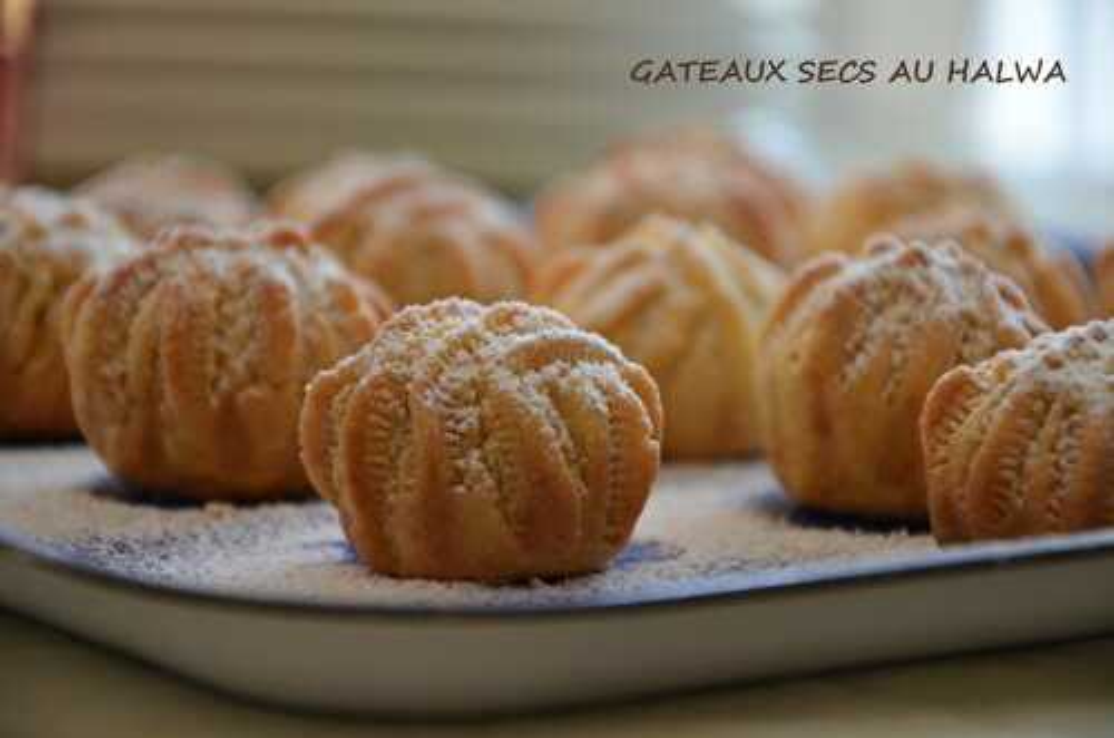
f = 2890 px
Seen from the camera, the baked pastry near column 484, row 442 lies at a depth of 35.4 cm.
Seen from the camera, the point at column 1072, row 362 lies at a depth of 35.8 cm.
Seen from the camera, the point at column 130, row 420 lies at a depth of 40.9 cm.
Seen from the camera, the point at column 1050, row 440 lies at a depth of 35.4 cm.
